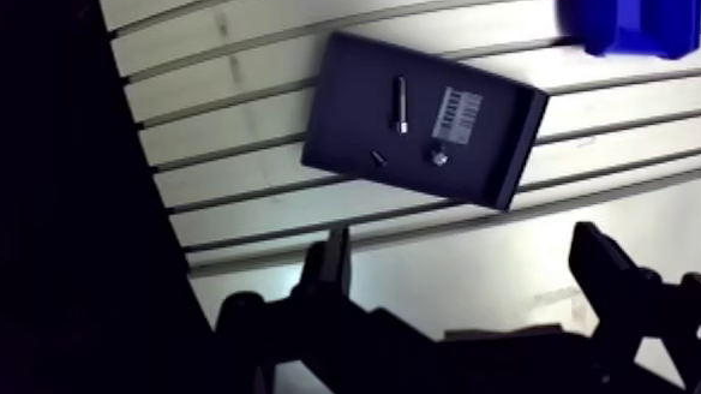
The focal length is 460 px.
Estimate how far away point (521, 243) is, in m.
0.491
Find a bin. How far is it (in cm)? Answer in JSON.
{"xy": [633, 43], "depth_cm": 38.7}
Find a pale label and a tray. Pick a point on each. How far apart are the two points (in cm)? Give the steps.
Pale label: pixel (460, 113), depth ≈ 43.3 cm
Tray: pixel (343, 99), depth ≈ 42.5 cm
Offset across the image ≈ 11.1 cm
Depth offset = 43.3 − 42.5 = 0.8 cm
Straight-line distance = √(offset across the image² + depth offset²) = √(11.1² + 0.8²) = 11.1 cm
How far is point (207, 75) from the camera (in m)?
0.413
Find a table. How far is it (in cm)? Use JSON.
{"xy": [667, 193], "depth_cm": 47.5}
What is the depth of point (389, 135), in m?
0.439
